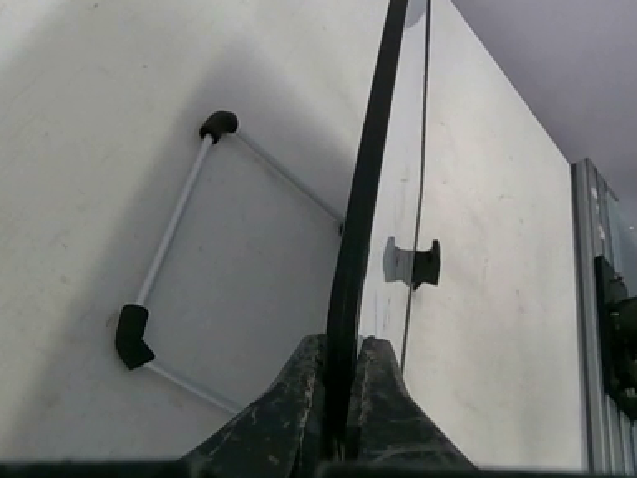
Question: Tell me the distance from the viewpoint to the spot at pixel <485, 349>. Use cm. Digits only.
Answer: 46.7

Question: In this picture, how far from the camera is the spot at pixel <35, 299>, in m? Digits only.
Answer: 0.242

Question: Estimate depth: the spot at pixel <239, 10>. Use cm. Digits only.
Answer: 41.0

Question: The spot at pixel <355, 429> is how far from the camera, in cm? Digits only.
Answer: 9.0

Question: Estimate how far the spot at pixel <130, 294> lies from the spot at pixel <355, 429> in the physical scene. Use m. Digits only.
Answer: 0.199

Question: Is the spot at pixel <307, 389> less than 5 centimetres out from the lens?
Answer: No.

